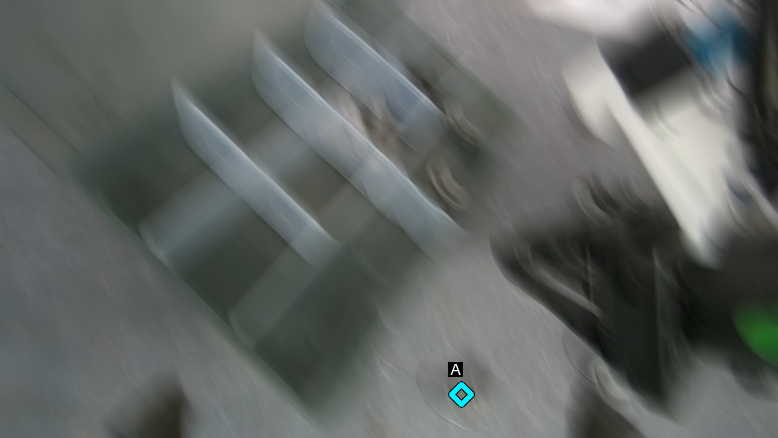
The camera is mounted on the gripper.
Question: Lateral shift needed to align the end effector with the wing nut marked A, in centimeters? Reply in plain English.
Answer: Estimate: 5.9 centimeters to the right.

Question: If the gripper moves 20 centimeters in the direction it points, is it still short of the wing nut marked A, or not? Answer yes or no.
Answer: No.

